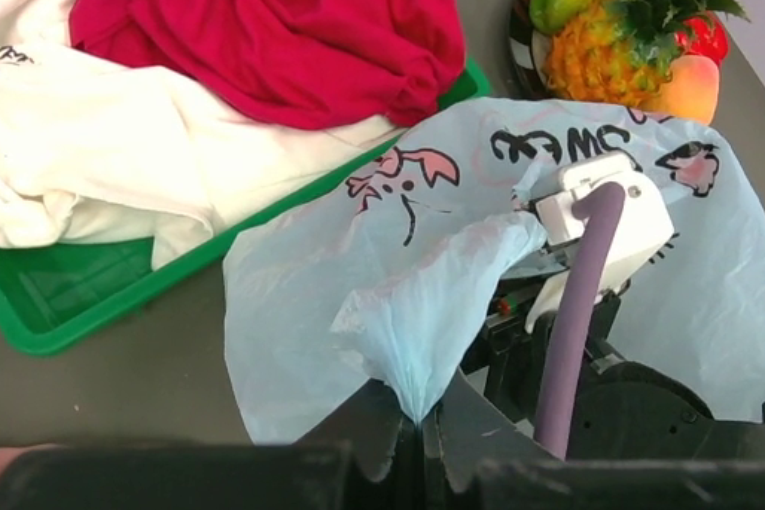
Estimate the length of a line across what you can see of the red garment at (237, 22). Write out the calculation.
True size ≈ 27.2 cm
Edge pixels: (70, 22), (459, 22)
Apparent size = 459 - 70 = 389 px
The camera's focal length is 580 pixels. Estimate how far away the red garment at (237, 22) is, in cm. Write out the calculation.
Distance = focal length × true size / apparent size = 580 × 27.2 / 389 = 40.6 cm
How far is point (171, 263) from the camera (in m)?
0.352
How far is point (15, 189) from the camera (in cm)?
36.3
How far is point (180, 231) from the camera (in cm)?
38.8
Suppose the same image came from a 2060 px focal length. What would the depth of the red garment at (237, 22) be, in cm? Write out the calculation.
Distance = focal length × true size / apparent size = 2060 × 27.2 / 389 = 144.0 cm
